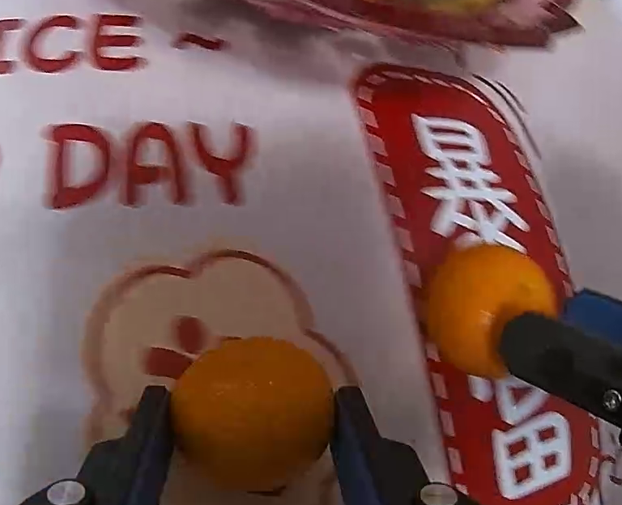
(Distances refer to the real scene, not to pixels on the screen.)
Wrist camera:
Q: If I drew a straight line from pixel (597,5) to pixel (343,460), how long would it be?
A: In the real scene, pixel (597,5) and pixel (343,460) are separated by 50.7 cm, point to point.
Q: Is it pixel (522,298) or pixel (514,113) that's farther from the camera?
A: Of the pair pixel (522,298) and pixel (514,113), the one farther out is pixel (514,113).
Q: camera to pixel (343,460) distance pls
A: The estimated depth of pixel (343,460) from the camera is 10.3 cm.
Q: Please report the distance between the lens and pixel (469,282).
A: In this image, the depth of pixel (469,282) is roughly 14.6 cm.
